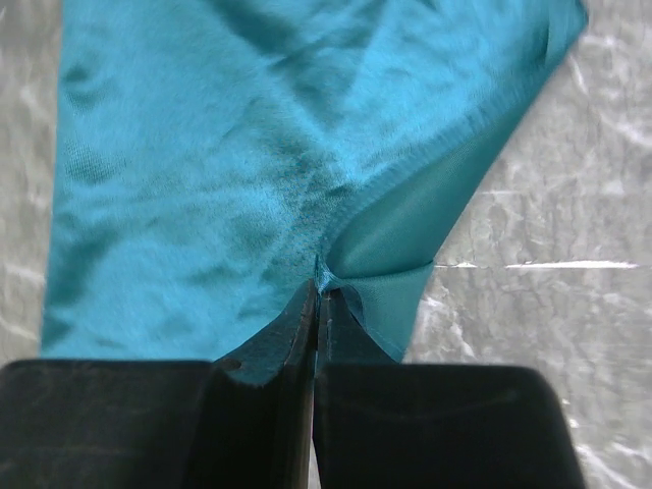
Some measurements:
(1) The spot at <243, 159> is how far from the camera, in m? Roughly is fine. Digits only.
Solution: 0.19
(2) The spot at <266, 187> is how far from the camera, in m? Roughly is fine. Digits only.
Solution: 0.19
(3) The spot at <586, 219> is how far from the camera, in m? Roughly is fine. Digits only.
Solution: 0.19
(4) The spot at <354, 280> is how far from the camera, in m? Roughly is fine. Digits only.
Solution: 0.15
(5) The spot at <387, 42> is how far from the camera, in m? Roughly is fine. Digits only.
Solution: 0.19
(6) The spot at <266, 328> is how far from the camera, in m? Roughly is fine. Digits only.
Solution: 0.10
